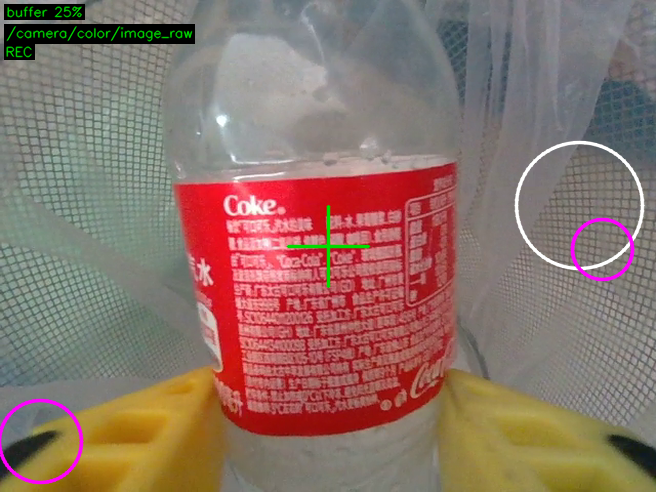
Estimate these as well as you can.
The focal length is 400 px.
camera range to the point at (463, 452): 2.8 inches
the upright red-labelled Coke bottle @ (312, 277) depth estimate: 2.8 inches
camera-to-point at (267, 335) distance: 2.9 inches
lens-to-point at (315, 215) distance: 2.7 inches
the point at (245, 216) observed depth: 2.8 inches
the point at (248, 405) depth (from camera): 3.1 inches
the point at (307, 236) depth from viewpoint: 2.7 inches
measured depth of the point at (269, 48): 3.1 inches
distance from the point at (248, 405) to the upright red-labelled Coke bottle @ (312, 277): 1.2 inches
